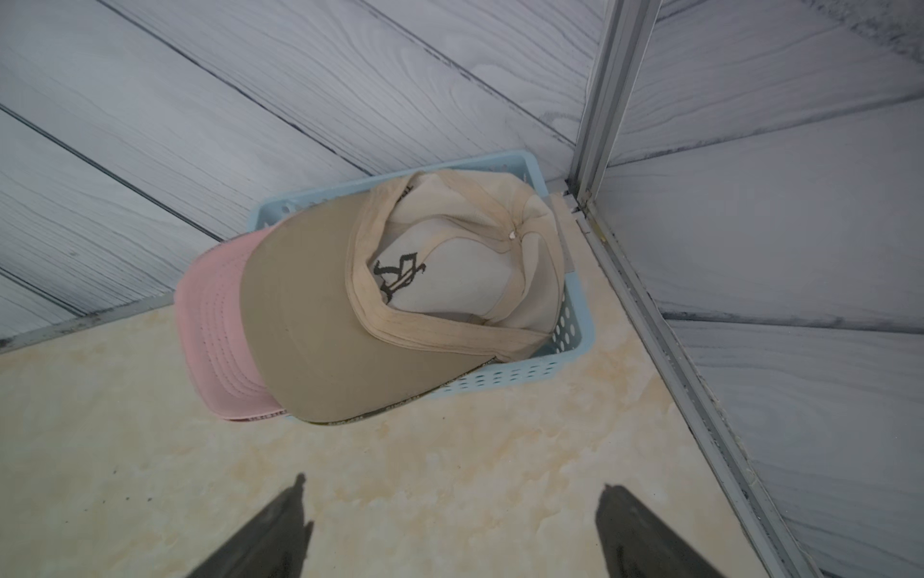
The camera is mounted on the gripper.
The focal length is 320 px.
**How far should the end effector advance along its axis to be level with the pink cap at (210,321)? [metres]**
About 0.163 m along the axis.

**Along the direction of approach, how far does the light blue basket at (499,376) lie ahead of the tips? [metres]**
Estimated 0.159 m.

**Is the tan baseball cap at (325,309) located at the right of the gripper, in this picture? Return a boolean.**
false

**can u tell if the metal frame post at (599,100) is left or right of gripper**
Right, as far as I can tell.

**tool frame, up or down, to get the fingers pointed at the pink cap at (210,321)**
In the gripper frame, pointing straight at the pink cap at (210,321) requires the gripper to move down.

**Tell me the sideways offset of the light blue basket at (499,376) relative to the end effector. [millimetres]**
Should be 35 mm to the right.

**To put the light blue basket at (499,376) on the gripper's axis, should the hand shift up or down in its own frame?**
Go down.

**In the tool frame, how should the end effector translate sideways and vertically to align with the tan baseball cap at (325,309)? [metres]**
To line the gripper up with the tan baseball cap at (325,309) in its own frame, it should move 0.103 m to the left and 0.026 m down.

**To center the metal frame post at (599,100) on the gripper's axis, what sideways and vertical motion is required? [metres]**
Shift 0.144 m to the right and 0.117 m up.

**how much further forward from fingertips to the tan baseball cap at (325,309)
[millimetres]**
It's 160 mm.

